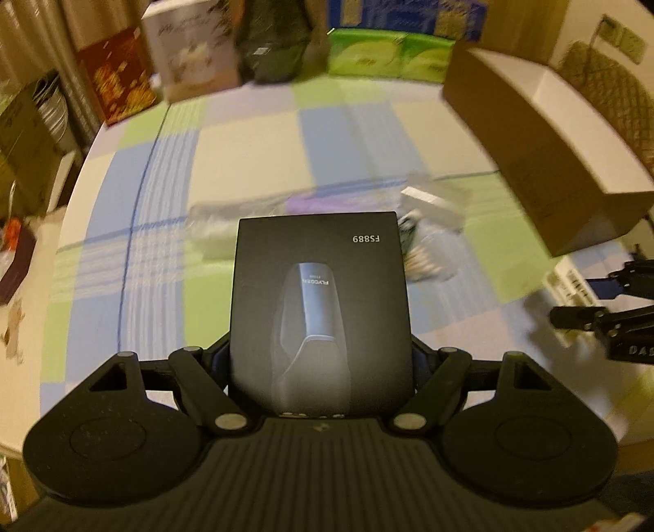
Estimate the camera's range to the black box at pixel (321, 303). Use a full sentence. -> The camera sees the black box at pixel (321, 303) at a depth of 124 mm.
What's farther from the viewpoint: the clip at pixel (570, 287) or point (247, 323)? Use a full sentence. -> When the clip at pixel (570, 287) and point (247, 323) are compared by camera distance, the farther is the clip at pixel (570, 287).
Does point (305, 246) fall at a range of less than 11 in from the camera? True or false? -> True
